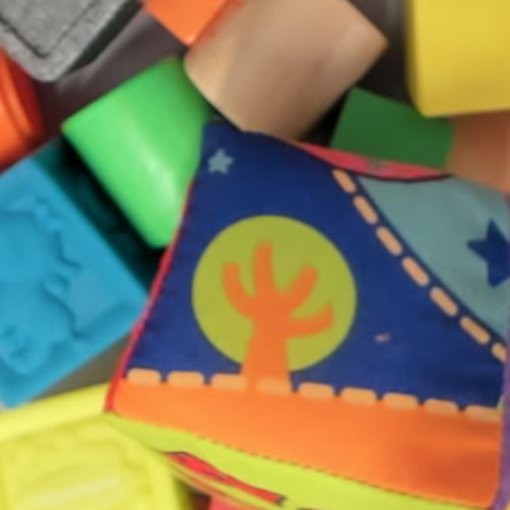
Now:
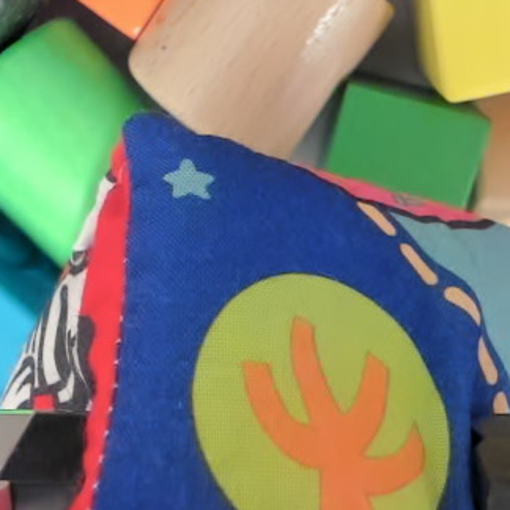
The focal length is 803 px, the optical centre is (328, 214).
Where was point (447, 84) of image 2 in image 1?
[423, 101]
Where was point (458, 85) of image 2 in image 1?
[431, 103]
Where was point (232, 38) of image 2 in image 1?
[268, 54]
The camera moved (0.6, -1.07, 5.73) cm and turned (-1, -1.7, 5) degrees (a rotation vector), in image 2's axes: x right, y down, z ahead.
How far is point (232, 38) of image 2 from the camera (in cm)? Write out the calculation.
Match in image 1: (268, 54)
Lens distortion: small
With the camera's turn undone = (268, 54) rotated by (1, 1.7, -5) degrees = (277, 45)
Shift in x = 277 - 232 = 45 px
Pixels from centre = 277 - 328 = -51 px
Depth = (focal length * move right - pixels from centre * move ahead) / shift = (803 * 0.6 - (-51) * 5.73) / 45 = (481.8 - (-292.23)) / 45 = 774.03 / 45 = 17.2 cm
